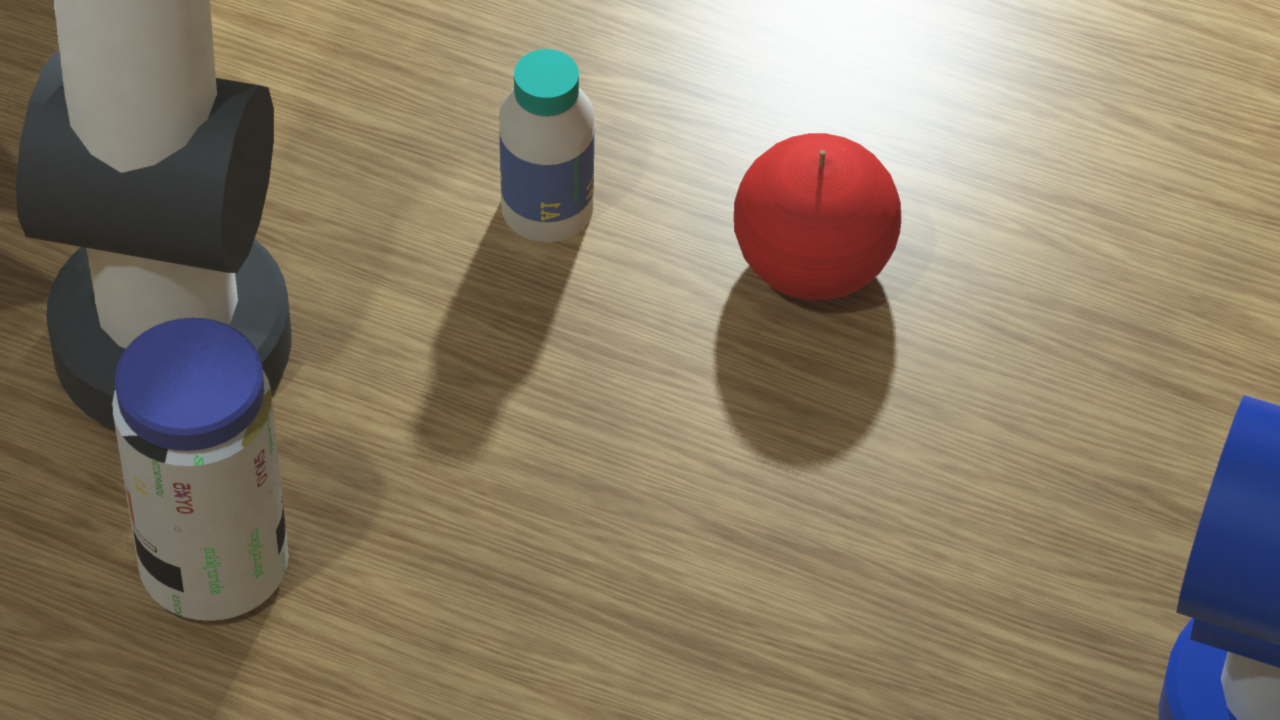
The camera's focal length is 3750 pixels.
How much distance separates the camera from the bottle at (546,149)? (in centimetres) Reply in plain English.

The depth is 174 cm.

Along the viewing direction, how far away is the jar at (201,468)? (in centimetres) Reply in plain English.

About 156 cm.

What's the camera's distance to point (311,642)? (in centimetres) Reply in plain English.

Approximately 165 cm.

